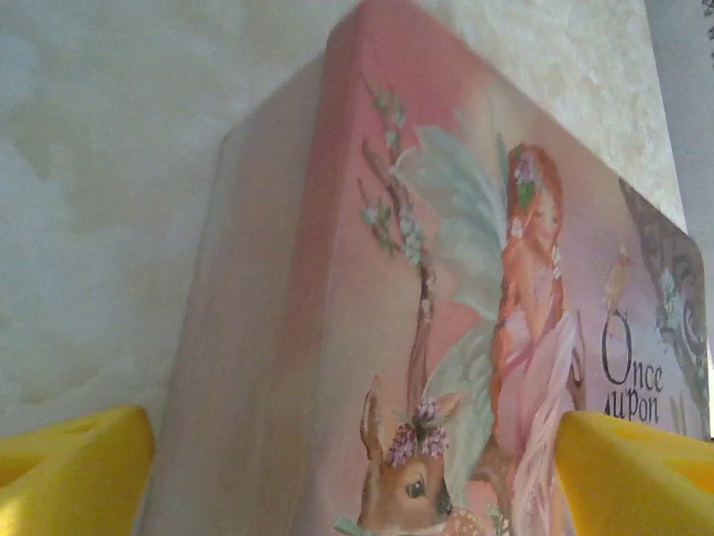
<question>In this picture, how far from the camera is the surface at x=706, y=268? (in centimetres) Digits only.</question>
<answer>54.5</answer>
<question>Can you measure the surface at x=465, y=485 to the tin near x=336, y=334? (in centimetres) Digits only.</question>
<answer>5.2</answer>
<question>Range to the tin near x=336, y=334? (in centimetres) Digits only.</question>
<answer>8.2</answer>
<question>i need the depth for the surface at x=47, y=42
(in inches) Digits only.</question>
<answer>5.1</answer>
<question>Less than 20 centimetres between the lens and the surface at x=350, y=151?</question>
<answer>yep</answer>
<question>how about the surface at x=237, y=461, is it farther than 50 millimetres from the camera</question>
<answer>yep</answer>
